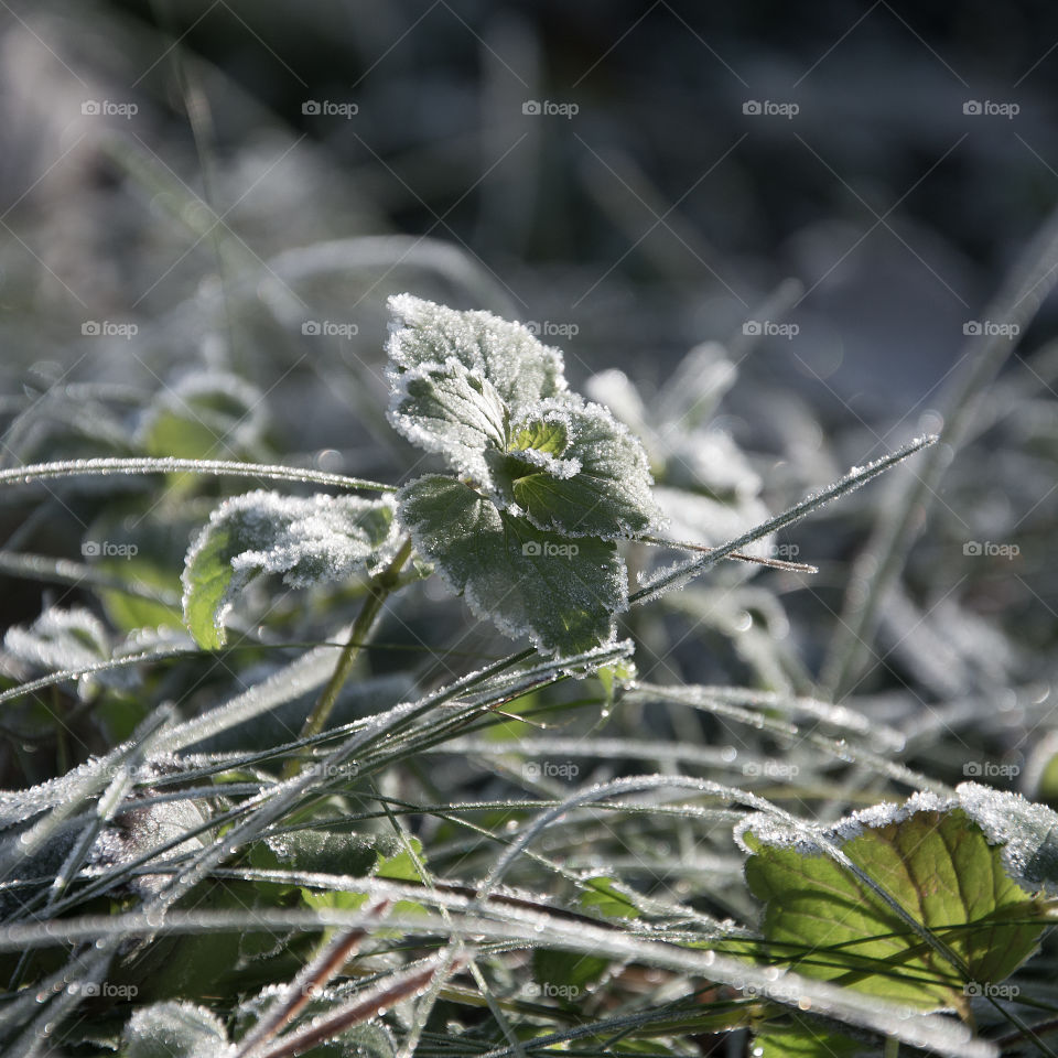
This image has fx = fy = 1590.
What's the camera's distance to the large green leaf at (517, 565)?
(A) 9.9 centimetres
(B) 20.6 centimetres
B
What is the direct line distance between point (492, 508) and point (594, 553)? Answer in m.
0.015 metres
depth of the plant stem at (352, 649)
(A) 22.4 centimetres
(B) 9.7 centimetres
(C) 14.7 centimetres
A
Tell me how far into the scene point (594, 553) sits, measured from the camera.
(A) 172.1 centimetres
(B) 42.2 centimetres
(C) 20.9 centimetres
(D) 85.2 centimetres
C
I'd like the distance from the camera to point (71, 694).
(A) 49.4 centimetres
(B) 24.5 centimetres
B
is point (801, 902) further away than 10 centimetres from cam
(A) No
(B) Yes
B
